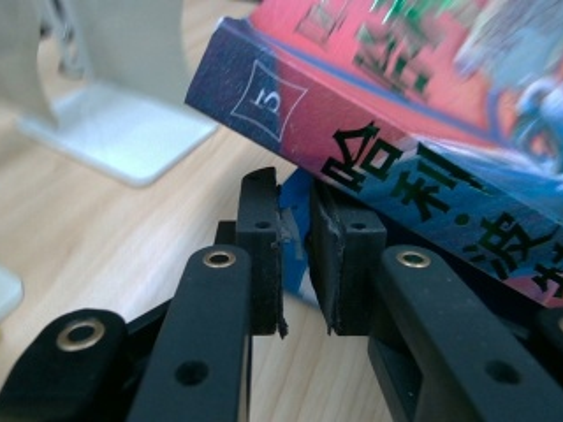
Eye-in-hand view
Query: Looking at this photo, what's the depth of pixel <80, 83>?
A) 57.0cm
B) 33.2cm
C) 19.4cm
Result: B
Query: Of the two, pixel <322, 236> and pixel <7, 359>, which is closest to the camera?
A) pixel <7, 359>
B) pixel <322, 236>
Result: B
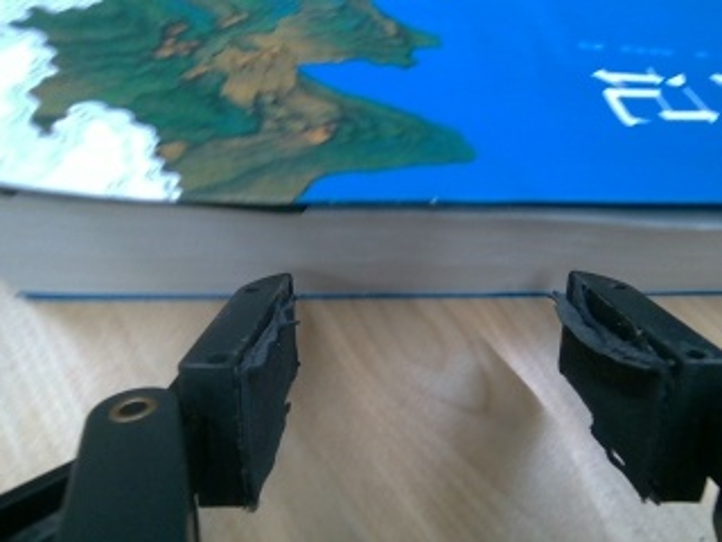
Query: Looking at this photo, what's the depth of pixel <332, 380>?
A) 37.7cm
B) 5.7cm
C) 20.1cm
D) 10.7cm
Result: D
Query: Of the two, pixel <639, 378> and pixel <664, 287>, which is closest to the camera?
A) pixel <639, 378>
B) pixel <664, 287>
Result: A
